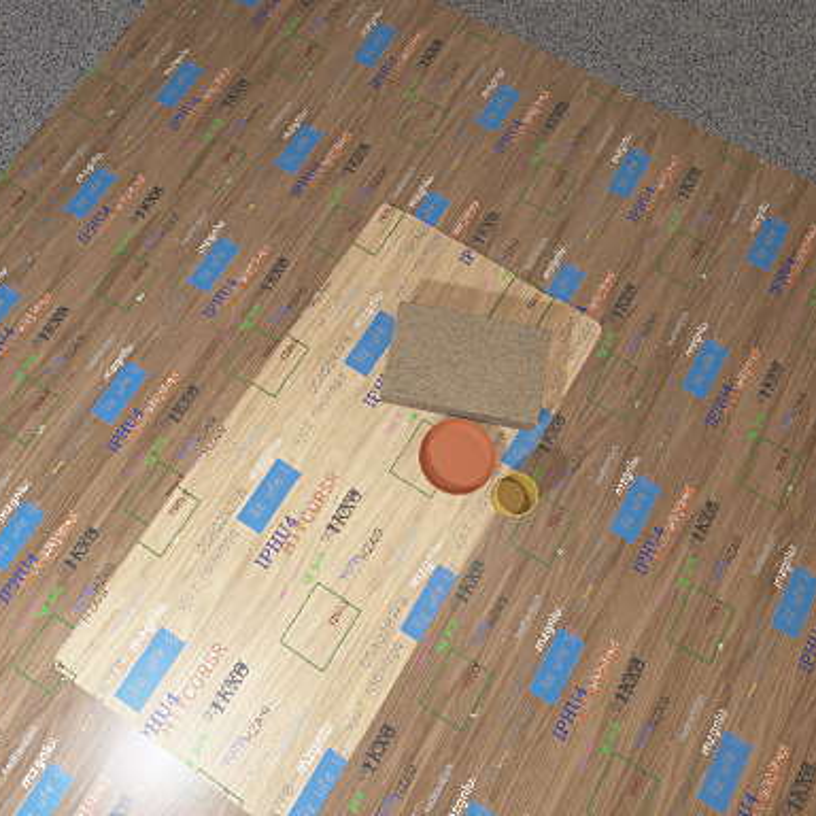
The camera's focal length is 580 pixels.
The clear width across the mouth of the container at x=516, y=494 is 3.9 centimeters.
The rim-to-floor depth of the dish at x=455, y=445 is 1.3 centimeters.
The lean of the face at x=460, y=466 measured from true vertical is 90°.
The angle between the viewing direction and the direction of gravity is 14°.
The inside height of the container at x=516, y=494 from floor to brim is 3.8 centimeters.
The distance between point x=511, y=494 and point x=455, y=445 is 7.6 centimeters.
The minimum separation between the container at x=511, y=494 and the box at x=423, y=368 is 5.3 centimeters.
